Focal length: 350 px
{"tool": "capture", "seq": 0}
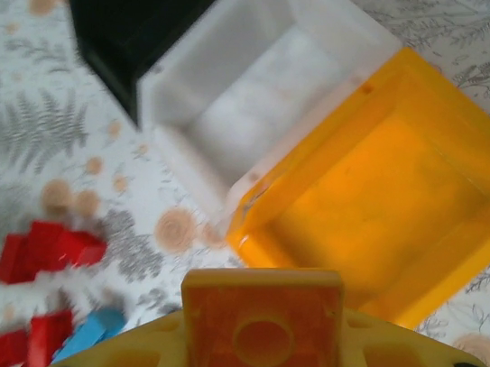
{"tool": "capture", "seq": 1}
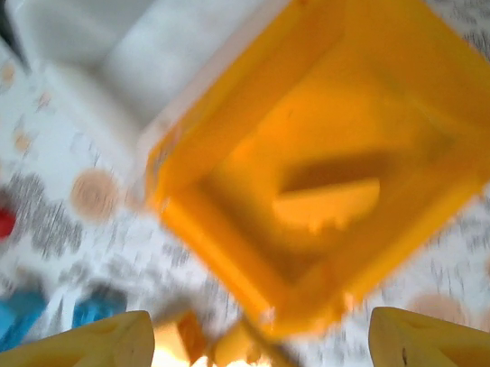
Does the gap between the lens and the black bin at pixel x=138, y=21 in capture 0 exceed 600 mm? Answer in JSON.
{"answer": false}
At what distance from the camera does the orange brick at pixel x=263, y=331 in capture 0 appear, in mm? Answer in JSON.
{"answer_mm": 68}
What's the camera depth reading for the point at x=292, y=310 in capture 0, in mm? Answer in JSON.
{"answer_mm": 66}
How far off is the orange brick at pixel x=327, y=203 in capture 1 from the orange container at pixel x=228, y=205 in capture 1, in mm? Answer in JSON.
{"answer_mm": 75}
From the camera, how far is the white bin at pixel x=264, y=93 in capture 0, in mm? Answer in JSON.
{"answer_mm": 318}
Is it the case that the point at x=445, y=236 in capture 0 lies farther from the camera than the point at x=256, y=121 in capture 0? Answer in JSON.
{"answer": false}
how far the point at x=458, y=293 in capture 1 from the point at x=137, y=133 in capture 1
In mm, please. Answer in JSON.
{"answer_mm": 238}
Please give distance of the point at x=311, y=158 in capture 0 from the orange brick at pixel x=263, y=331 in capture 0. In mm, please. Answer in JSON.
{"answer_mm": 183}
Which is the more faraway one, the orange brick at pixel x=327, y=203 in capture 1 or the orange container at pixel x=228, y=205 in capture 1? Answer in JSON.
{"answer": "orange container"}
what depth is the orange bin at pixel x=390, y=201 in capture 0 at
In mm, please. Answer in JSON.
{"answer_mm": 272}
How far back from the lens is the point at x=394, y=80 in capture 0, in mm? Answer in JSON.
{"answer_mm": 218}
